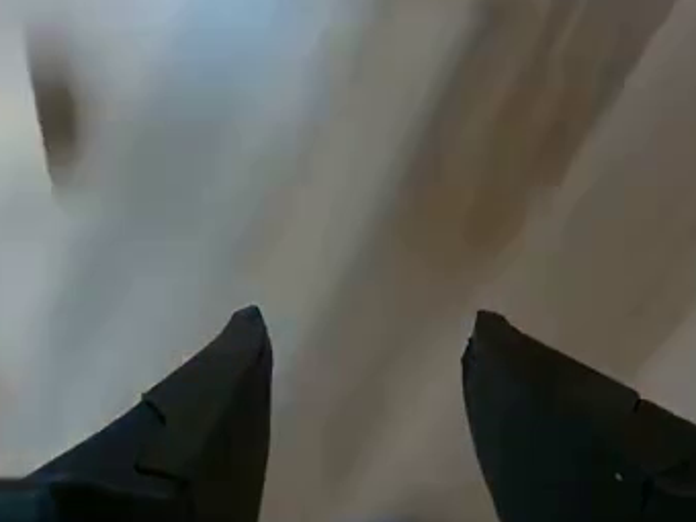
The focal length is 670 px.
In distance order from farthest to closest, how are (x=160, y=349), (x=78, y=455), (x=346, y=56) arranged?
(x=160, y=349) → (x=346, y=56) → (x=78, y=455)

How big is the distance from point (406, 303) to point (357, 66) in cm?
5.3

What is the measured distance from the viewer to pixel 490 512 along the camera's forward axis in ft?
0.557

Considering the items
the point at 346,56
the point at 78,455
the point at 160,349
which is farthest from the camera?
the point at 160,349

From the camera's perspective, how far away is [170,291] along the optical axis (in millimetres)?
147

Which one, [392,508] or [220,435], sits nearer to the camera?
[220,435]

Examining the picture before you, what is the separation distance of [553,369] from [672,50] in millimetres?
84

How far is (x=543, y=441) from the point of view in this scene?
79 millimetres

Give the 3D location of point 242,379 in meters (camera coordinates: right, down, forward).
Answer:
(-0.013, 0.014, 0.079)

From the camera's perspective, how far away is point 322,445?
0.162 metres

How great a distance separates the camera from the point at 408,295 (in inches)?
5.88

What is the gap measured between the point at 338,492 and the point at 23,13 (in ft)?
0.426

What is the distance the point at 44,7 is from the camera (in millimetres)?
125

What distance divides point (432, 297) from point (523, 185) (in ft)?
0.102

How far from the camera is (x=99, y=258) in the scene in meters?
0.144

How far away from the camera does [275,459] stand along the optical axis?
0.533 ft

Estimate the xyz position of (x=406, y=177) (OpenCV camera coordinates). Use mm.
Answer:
(12, -18, 140)

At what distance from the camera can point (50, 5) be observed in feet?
0.411

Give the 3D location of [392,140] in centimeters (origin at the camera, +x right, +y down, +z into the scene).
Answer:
(0.9, -2.5, 13.8)

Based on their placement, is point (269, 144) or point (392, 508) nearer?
point (269, 144)

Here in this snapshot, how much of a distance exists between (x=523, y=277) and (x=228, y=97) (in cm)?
7.5

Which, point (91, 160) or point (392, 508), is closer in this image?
point (91, 160)

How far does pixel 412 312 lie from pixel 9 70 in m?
0.100
